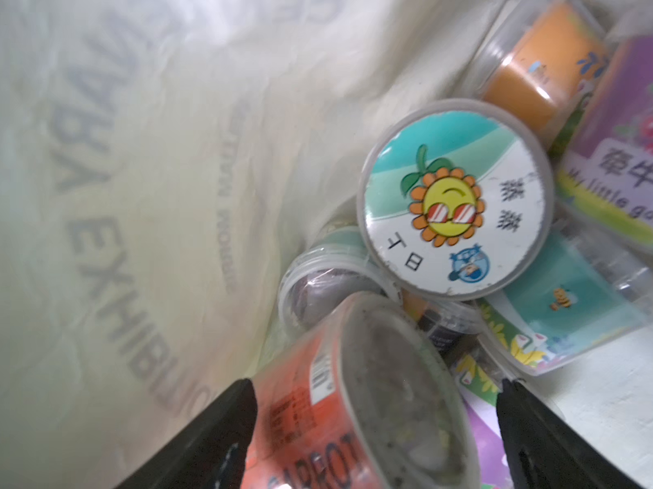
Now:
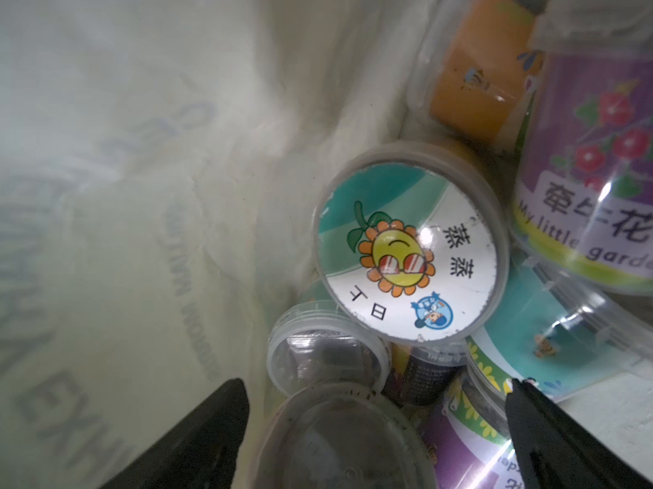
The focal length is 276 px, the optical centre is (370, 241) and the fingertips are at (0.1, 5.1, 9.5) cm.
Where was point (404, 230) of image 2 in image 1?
[462, 179]
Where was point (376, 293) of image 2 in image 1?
[417, 241]
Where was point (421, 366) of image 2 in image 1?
[433, 329]
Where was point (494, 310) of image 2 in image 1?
[527, 266]
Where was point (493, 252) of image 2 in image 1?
[541, 208]
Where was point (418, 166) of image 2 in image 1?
[493, 118]
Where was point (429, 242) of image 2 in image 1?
[485, 193]
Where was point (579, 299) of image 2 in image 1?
[610, 254]
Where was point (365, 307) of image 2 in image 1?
[400, 256]
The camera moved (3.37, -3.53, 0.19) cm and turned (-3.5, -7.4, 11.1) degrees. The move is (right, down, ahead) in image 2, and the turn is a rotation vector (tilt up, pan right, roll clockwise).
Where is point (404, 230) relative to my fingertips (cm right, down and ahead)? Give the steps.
Same point in image 1: (462, 179)
Lens distortion: small
Corrected for the turn = (462, 179) rotated by (3.5, 7.4, -11.1) degrees = (489, 136)
Shift in y = 136 - 230 = -94 px
Pixels from centre = 136 - 241 = -105 px
Depth = (focal length * move down - pixels from centre * move ahead) / shift = (276 * (-3.53) - (-105) * 0.19) / (-94) = (-974.28 - (-19.95)) / (-94) = -954.33 / (-94) = 10.2 cm
Right of the camera = (x - centre x) * depth / focal length = (404 - 370) * 10.2 / 276 = 1.3 cm
Down from the camera = (y - centre y) * depth / focal length = (230 - 241) * 10.2 / 276 = -0.4 cm
From the fingertips = (right, down, depth) - fingertips = (1.3, -0.4, 10.2) - (0.1, 5.1, 9.5) = (1.2, -5.5, 0.7) cm
If I closed now, would that point be between the fingertips? no
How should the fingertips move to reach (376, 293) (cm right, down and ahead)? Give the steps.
Same point in image 1: (417, 241)
Lens distortion: small
Corrected for the turn = (417, 241) rotated by (3.5, 7.4, -11.1) degrees = (452, 211)
Shift in y = 211 - 293 = -82 px
Pixels from centre = 211 - 241 = -30 px
Depth = (focal length * move down - pixels from centre * move ahead) / shift = (276 * (-3.53) - (-30) * 0.19) / (-82) = (-974.28 - (-5.7)) / (-82) = -968.58 / (-82) = 11.8 cm
Right of the camera = (x - centre x) * depth / focal length = (376 - 370) * 11.8 / 276 = 0.3 cm
Down from the camera = (y - centre y) * depth / focal length = (293 - 241) * 11.8 / 276 = 2.2 cm
From the fingertips = (right, down, depth) - fingertips = (0.3, 2.2, 11.8) - (0.1, 5.1, 9.5) = (0.2, -2.9, 2.3) cm
If I closed now, would that point be between the fingertips? no
